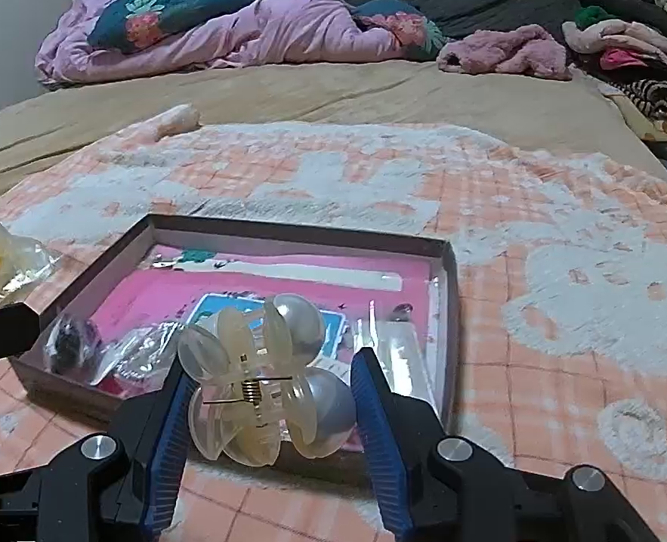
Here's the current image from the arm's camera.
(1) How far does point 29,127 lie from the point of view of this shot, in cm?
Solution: Somewhere near 97.2cm.
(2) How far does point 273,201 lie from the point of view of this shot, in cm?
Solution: Somewhere near 54.1cm.
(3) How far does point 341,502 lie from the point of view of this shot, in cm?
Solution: Somewhere near 24.0cm.
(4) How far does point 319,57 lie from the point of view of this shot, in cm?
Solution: Somewhere near 137.6cm.
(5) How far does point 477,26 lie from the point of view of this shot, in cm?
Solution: Somewhere near 168.0cm.
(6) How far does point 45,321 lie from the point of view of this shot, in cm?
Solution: Somewhere near 31.3cm.
